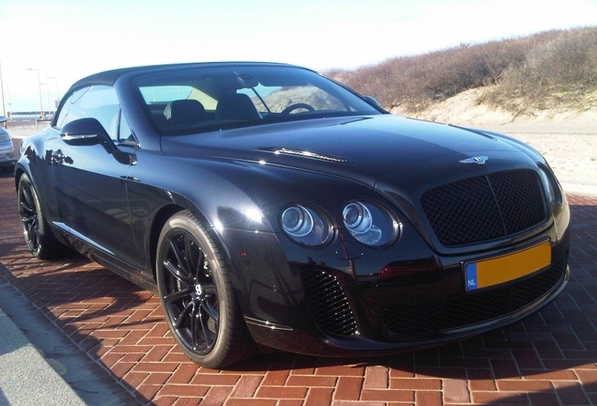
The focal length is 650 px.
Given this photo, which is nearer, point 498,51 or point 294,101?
point 294,101

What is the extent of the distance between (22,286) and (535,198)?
3738 mm

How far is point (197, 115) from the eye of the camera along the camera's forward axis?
154 inches

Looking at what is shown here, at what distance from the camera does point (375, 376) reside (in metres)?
2.98

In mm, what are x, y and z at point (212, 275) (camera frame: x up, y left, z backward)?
(-328, 388, -2945)

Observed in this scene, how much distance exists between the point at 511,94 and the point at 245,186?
18.4m

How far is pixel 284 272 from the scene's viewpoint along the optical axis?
2.64 m

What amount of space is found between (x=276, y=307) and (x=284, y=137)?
3.36 ft

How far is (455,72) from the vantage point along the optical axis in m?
22.5

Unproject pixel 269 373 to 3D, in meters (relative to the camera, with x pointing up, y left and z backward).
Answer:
(-0.81, 0.14, -3.10)

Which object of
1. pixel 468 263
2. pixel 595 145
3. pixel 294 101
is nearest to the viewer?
pixel 468 263

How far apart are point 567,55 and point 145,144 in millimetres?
17235

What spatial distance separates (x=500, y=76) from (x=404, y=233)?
19.9 meters

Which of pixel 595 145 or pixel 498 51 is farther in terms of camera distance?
pixel 498 51

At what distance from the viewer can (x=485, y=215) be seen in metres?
2.83

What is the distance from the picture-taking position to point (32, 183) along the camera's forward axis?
5.37 metres

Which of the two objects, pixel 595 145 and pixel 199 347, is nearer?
pixel 199 347

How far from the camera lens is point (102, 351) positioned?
3.57 metres

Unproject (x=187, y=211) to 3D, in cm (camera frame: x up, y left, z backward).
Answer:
(-4, 53, -313)

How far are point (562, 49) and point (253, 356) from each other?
17.8 m

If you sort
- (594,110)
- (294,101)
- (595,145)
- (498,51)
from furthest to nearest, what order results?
(498,51) > (594,110) > (595,145) > (294,101)

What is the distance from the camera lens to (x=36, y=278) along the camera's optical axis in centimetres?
511

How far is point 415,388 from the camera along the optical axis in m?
2.83
